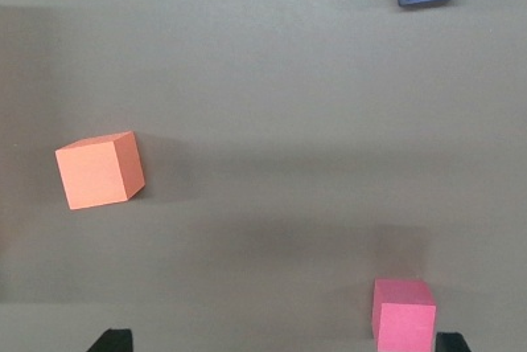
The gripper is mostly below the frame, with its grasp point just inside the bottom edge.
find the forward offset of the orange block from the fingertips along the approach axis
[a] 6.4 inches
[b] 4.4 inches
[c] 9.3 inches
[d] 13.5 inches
d
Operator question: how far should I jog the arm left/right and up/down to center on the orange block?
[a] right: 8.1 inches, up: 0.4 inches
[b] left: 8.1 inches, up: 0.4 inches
b
